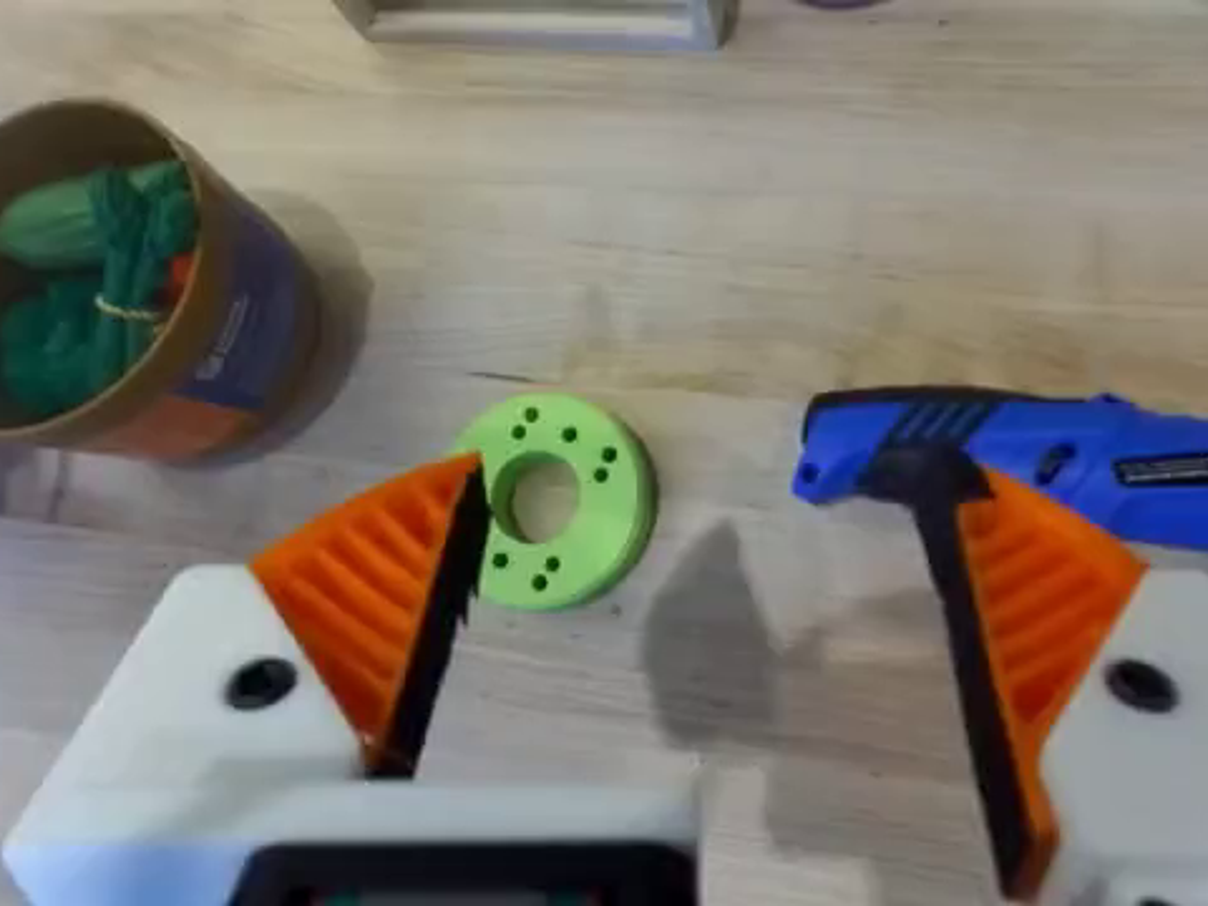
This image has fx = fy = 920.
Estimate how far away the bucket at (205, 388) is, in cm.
35.2
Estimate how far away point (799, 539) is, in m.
0.36
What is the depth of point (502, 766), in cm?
36.7
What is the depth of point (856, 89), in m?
0.40
